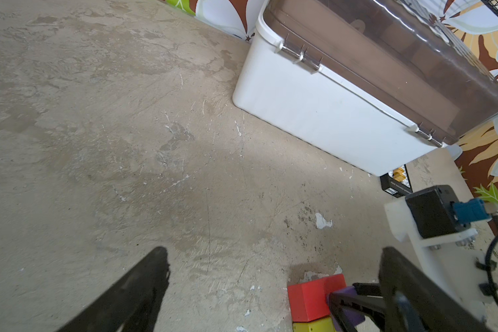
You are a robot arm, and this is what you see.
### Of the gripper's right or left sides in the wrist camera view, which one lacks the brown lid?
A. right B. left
B.

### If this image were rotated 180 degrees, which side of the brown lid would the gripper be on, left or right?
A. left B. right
B.

